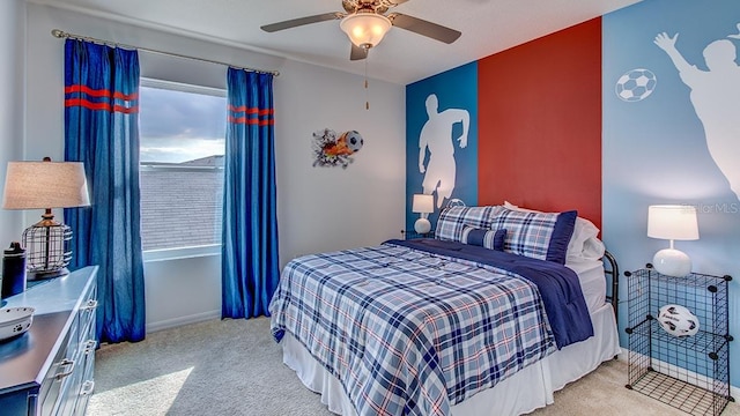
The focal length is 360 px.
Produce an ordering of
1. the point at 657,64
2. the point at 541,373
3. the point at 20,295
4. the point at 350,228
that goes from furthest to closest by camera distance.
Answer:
1. the point at 350,228
2. the point at 657,64
3. the point at 541,373
4. the point at 20,295

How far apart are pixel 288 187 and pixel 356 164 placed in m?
0.95

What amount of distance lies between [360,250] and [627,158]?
2257 millimetres

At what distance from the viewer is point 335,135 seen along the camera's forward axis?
13.9 feet

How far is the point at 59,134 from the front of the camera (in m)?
2.79

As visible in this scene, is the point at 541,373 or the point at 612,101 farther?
the point at 612,101

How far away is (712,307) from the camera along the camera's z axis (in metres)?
2.35

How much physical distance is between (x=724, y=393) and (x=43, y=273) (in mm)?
4192

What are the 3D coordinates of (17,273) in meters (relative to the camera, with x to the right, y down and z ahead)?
(-1.64, 0.30, 1.66)

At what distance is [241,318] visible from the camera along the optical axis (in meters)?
3.54

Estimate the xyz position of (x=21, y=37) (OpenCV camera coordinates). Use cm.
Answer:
(-252, -123, 258)

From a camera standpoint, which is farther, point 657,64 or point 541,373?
point 657,64

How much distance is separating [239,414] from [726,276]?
10.3 ft

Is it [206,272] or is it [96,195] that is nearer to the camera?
[96,195]

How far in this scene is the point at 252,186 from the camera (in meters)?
3.55

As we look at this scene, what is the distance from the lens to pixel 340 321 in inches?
80.1

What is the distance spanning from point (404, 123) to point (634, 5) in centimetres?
271

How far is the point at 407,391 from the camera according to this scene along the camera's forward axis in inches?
62.9

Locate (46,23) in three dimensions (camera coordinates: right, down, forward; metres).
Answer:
(-2.47, -1.41, 2.72)

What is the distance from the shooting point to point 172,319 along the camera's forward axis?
3330mm

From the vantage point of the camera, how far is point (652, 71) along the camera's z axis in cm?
263

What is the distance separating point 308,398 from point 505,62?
3518mm

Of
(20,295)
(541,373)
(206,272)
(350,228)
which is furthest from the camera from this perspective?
(350,228)
